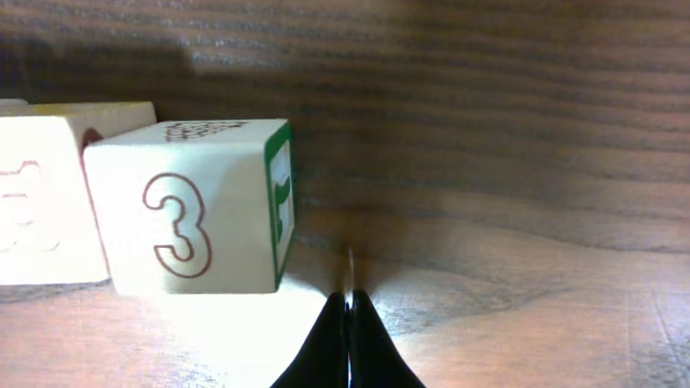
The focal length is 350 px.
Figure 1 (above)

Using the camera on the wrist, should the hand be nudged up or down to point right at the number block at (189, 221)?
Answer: up
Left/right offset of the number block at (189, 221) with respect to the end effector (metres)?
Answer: 0.026 m to the left
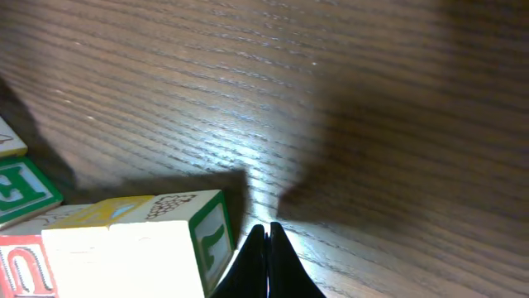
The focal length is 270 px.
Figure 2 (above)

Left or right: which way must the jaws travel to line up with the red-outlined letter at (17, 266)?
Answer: left
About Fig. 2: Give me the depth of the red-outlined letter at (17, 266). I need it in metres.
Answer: roughly 0.104 m
